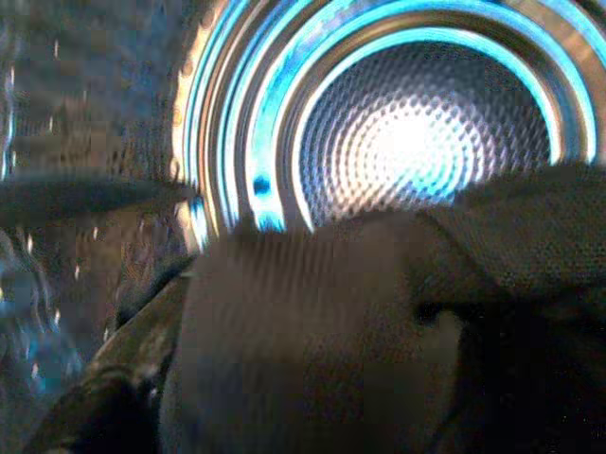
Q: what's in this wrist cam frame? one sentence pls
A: Dark fabric fills the foreground in front of shiny metal with concentric rings around a dimpled round center.
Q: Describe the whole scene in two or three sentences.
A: The view is a close-up of a shiny metal surface, with concentric rings around a textured disc that has a bright glare on it. Bunched dark cloth covers much of the lower part of the frame. A dark, tapered tip pokes in from the left, and the image is fairly blurry.
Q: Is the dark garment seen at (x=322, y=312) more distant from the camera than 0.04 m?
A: Yes.
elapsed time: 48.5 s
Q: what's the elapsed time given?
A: The elapsed time is 48.5 s.
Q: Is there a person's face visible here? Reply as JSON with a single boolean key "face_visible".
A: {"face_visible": false}
